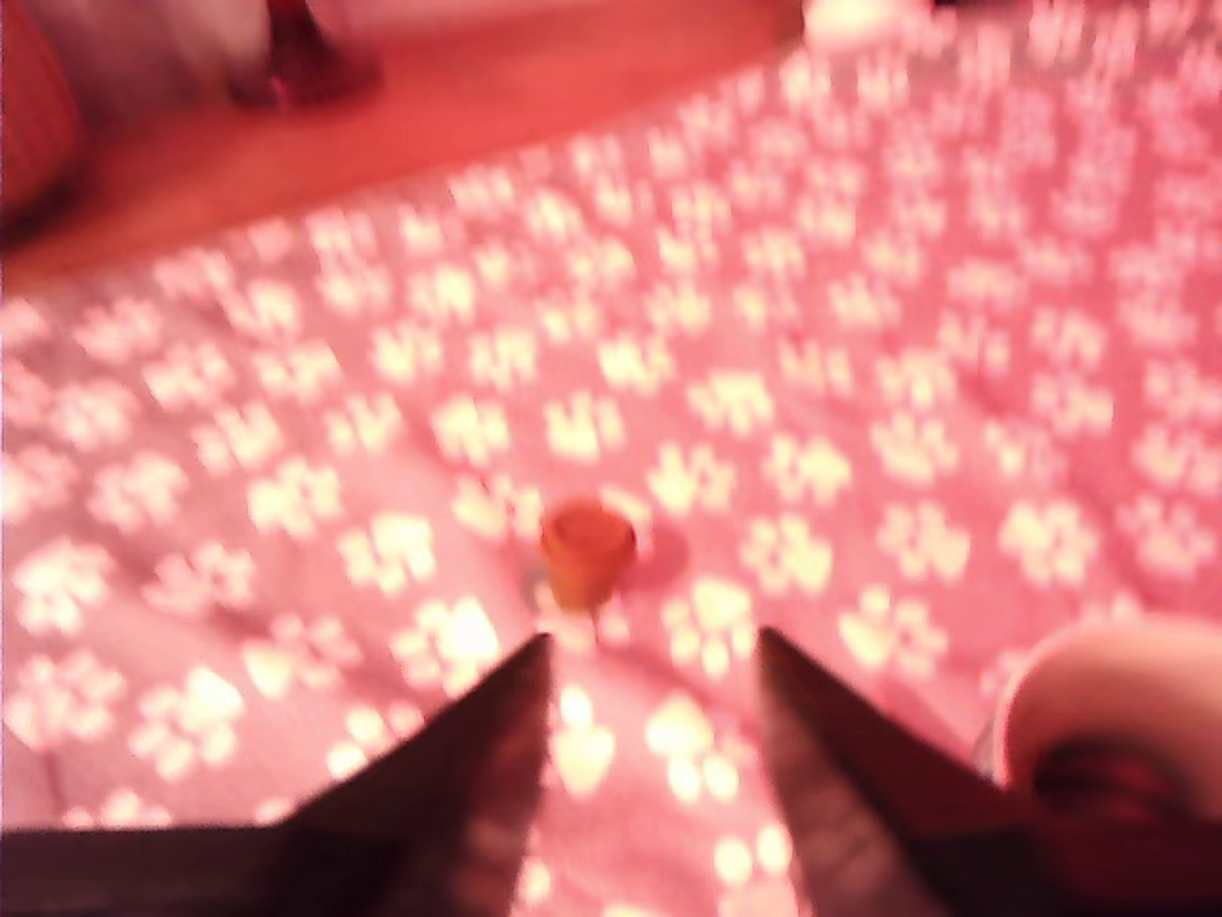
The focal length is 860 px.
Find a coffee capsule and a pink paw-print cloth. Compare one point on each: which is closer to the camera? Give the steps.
Coffee capsule: pixel (585, 549), depth ≈ 25.9 cm
Pink paw-print cloth: pixel (919, 383), depth ≈ 35.4 cm
Compare the depths: 25.9 < 35.4
Closer to the camera: coffee capsule
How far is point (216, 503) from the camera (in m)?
0.312
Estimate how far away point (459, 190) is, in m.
0.450
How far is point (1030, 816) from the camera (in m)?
0.075
